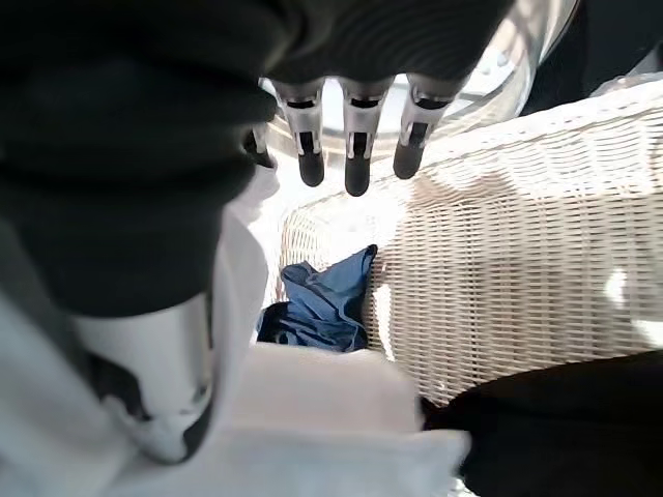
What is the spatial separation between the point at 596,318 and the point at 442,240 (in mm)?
135

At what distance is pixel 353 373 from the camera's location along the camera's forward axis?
15.0 centimetres

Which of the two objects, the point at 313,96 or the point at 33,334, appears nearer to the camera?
the point at 33,334

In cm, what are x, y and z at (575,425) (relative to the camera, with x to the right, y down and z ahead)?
(18.6, 11.5, 23.2)

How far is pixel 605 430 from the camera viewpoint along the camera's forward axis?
8.73 inches

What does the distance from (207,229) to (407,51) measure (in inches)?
2.14

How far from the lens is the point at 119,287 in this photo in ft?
0.195

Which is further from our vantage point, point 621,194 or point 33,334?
point 621,194

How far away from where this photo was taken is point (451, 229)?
0.326 meters

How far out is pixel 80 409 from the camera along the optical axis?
0.245 ft

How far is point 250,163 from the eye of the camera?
0.063 metres

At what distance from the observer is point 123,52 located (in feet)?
0.136

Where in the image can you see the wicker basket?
(517, 259)

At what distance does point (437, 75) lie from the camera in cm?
7.6

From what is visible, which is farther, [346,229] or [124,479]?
[346,229]

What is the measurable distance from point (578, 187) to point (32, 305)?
343mm

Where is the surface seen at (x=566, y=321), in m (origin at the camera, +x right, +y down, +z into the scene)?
(0.200, 0.046, 0.260)

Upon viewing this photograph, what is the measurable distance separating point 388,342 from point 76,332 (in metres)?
0.327
